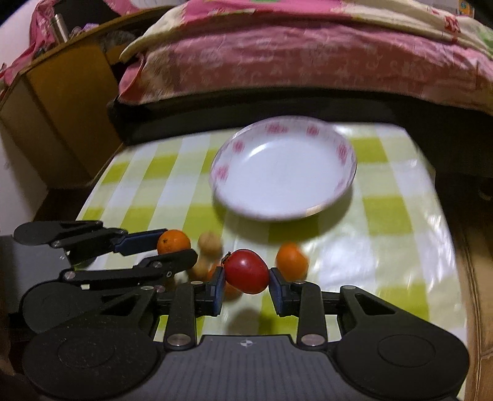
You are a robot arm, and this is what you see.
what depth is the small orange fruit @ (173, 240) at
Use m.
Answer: Roughly 0.181 m.
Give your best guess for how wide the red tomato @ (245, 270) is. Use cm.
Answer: Best guess: 2.5 cm.
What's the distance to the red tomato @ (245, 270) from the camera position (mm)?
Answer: Depth: 134 mm.
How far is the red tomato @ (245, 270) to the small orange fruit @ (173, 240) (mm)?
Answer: The distance is about 77 mm.
